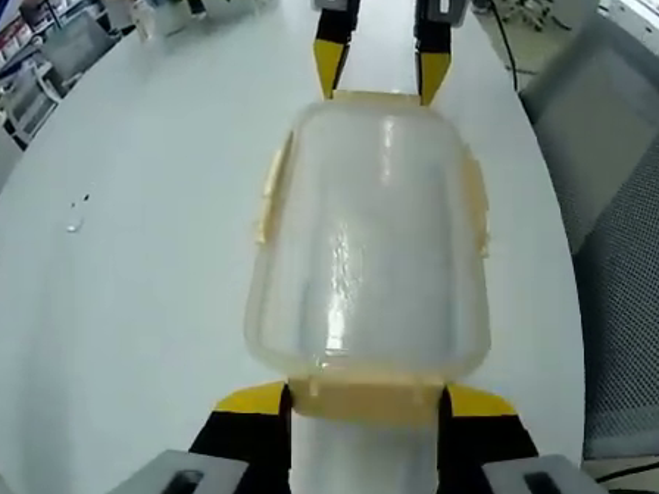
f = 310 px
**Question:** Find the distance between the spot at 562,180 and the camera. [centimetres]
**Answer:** 28.0 centimetres.

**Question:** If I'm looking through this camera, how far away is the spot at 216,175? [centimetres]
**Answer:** 32.2 centimetres.

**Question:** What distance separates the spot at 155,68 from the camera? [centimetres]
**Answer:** 54.0 centimetres.

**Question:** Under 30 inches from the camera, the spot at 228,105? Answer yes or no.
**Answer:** Yes.

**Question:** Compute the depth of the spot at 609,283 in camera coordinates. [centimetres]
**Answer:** 19.8 centimetres.

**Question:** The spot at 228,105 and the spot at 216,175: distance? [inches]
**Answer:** 5.4 inches.

